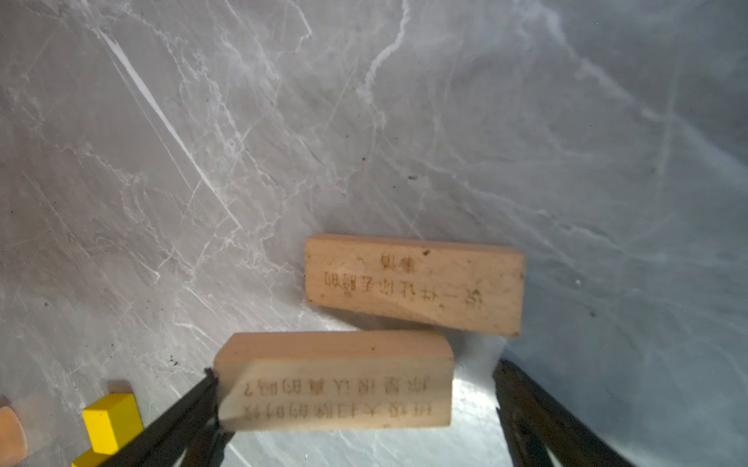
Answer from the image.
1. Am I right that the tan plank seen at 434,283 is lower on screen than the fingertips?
No.
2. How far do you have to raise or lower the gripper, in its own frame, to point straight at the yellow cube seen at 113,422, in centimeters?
For the arm to point straight at the yellow cube seen at 113,422, its up/down shift in gripper coordinates is 9.0cm down.
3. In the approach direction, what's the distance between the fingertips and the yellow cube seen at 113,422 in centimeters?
3.5cm more.
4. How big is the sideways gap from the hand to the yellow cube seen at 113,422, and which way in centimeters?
Around 15.7cm to the left.
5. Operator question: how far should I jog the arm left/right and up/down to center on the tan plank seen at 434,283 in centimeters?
2.4cm to the right and 3.3cm up should do it.
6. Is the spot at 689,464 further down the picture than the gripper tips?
Yes.
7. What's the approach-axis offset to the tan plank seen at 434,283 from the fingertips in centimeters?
0.8cm.
